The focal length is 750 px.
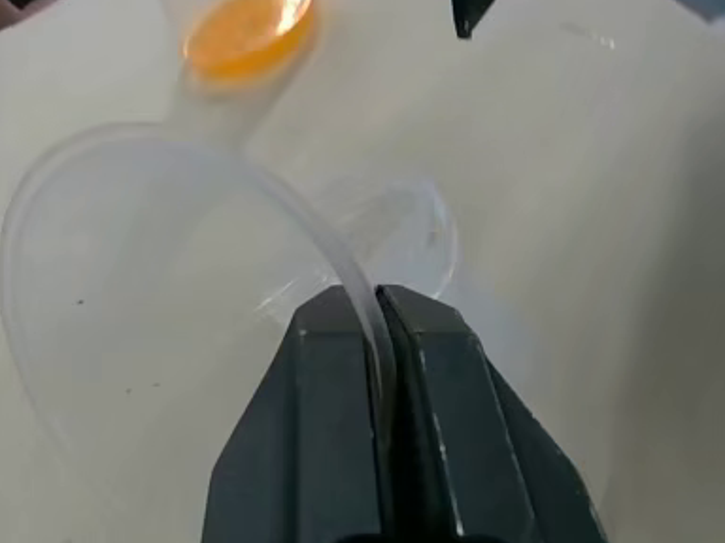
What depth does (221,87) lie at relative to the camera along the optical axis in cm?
47.6

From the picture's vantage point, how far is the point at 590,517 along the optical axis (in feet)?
0.210

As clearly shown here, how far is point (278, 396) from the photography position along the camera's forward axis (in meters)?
0.069

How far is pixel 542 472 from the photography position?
6.6 centimetres

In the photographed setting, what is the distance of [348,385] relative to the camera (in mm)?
69

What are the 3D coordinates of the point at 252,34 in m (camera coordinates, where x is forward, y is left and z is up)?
(0.458, 0.069, 0.148)

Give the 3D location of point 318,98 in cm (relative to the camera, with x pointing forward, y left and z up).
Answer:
(45.2, 2.7, 10.5)

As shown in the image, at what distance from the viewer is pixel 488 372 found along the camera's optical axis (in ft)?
0.239

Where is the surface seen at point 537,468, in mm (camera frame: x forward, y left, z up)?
(66, -15, -17)

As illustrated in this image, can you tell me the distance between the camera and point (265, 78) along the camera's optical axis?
45.7cm

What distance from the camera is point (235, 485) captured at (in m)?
0.063

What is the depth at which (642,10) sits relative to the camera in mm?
390

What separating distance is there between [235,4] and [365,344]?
0.445 m
